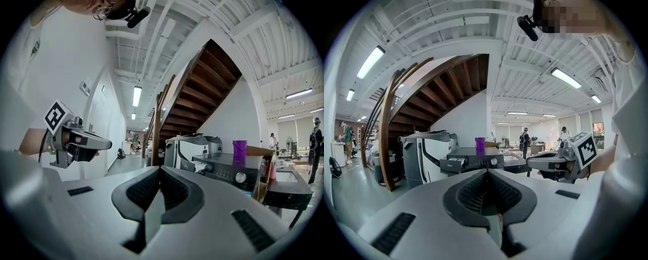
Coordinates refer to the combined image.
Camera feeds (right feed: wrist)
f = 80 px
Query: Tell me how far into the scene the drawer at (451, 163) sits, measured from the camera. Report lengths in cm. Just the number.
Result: 57
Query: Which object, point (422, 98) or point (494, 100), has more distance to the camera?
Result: point (494, 100)
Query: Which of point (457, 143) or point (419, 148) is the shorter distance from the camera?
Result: point (419, 148)
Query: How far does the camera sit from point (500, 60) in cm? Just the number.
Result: 110
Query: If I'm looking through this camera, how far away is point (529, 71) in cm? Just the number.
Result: 130
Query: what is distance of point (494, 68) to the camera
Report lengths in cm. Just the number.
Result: 130
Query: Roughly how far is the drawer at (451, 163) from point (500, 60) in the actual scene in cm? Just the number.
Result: 173
